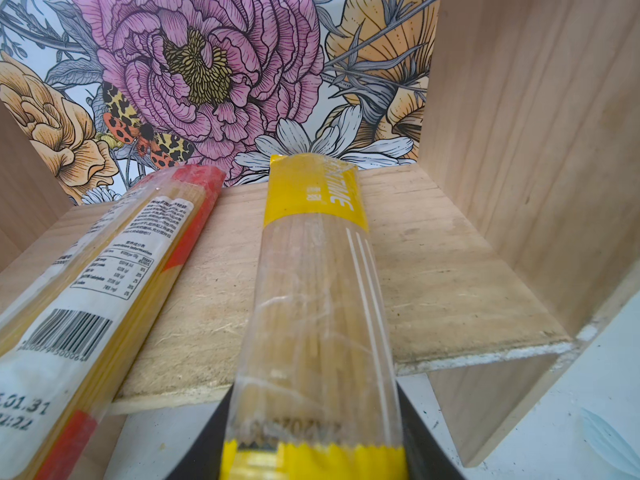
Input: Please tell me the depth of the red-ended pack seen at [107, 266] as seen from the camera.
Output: 153 millimeters
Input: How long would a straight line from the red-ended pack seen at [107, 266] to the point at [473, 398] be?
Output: 292 millimeters
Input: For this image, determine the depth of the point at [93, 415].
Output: 119 millimeters
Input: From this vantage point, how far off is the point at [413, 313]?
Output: 156 millimeters
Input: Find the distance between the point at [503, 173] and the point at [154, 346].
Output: 229 millimeters
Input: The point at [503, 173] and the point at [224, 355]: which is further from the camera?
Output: the point at [503, 173]
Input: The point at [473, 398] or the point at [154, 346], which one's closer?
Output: the point at [154, 346]
